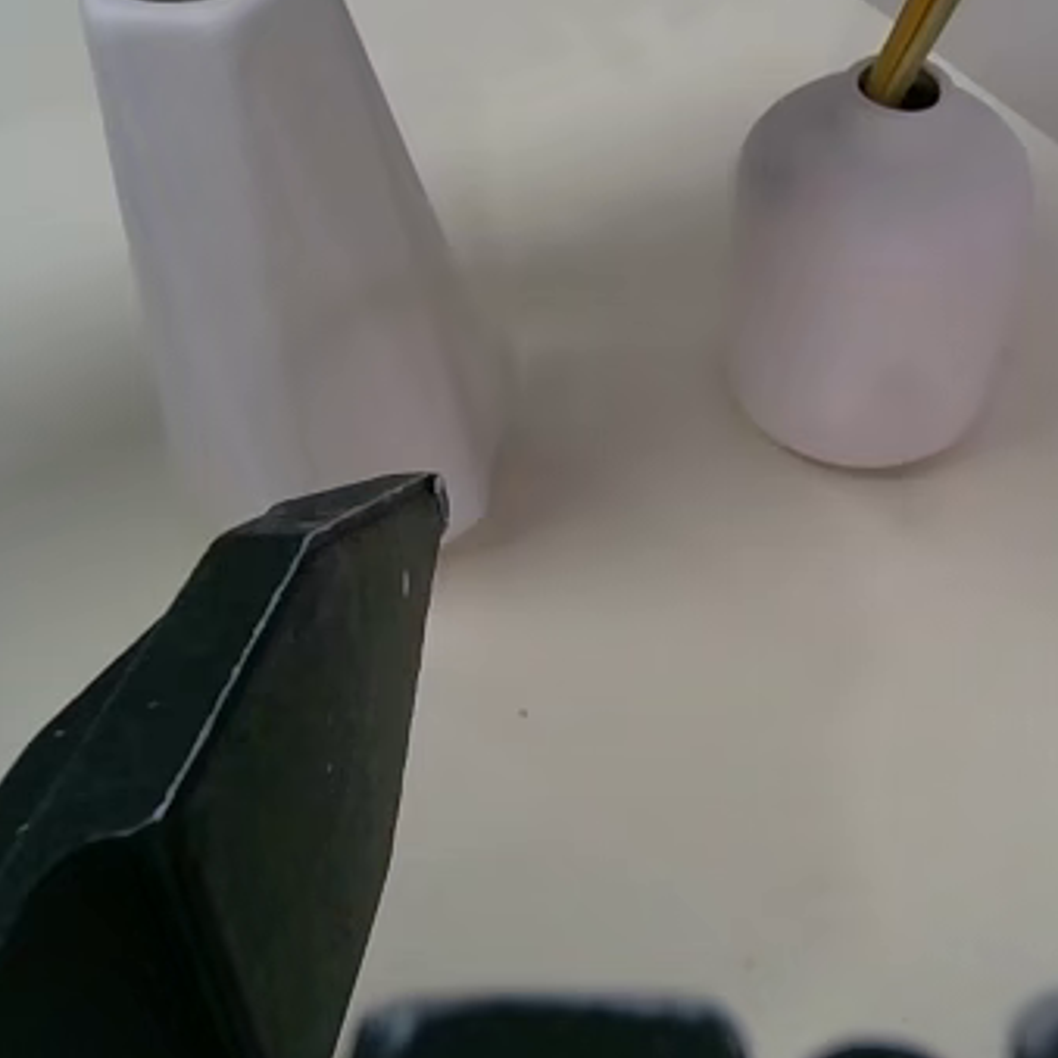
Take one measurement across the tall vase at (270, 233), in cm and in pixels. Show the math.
Actual span ≈ 5.8 cm
Endpoints: (131, 262), (428, 201)
Apparent span = √((428 - 131)² + (262 - 201)²) = 303 px
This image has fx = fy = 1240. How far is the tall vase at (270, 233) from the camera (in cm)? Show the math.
Depth = focal length · actual span / apparent span = 1240 · 5.8 / 303 = 23.7 cm
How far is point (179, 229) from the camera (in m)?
0.227
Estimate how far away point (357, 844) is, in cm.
8.0
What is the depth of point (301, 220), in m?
0.230
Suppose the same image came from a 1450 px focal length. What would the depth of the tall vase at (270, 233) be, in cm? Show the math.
Depth = focal length · actual span / apparent span = 1450 · 5.8 / 303 = 27.8 cm
